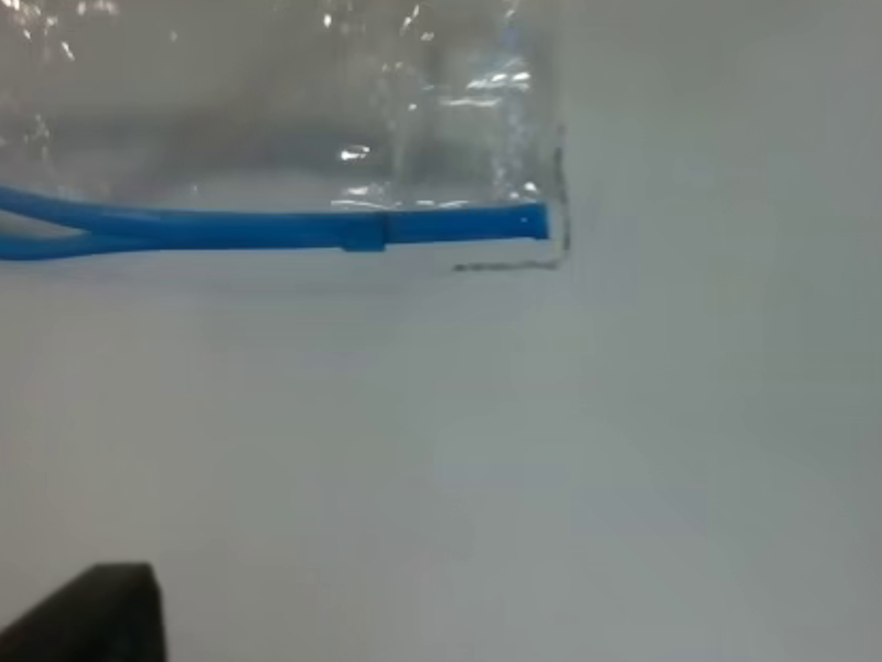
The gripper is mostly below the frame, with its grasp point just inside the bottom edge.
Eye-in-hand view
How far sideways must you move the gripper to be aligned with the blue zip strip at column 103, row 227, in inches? left 5.7 in
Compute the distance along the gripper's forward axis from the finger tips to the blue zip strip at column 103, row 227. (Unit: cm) 28.2 cm
